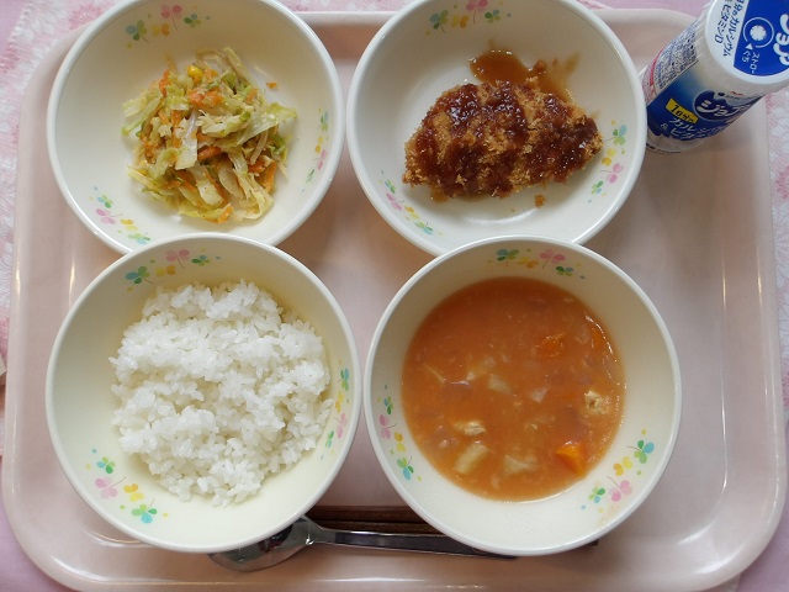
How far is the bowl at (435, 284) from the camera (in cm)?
29.5
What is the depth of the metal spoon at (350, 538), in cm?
30.8
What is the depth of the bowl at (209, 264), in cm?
29.6
